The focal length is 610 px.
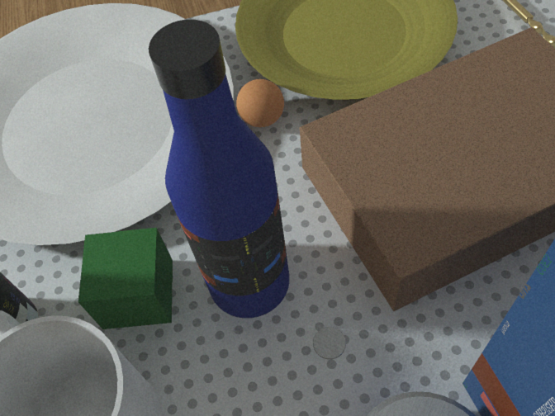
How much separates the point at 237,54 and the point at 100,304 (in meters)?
0.279

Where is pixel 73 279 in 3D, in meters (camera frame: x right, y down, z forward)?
(-0.155, 0.054, 0.461)

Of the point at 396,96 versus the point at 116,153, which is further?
the point at 116,153

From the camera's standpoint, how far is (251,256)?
0.358 metres

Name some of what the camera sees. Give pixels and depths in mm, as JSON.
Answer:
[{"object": "block", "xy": [126, 279], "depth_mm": 401}, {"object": "bottle", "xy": [220, 175], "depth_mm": 300}]

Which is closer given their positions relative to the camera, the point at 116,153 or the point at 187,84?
the point at 187,84

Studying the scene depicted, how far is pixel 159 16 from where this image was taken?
1.893ft

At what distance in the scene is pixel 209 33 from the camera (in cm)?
25.5

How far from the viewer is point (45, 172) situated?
1.678 feet

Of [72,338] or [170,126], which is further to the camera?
[170,126]

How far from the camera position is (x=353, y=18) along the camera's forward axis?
57.9 centimetres

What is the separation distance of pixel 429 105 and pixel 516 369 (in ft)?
0.699

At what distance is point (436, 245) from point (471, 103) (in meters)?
0.123

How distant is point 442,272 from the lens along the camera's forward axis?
0.408m

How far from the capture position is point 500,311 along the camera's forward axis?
423mm

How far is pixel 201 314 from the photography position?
0.438 metres

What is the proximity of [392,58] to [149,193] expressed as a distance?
0.247 metres

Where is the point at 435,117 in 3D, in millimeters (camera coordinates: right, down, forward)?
(115, -66, 447)
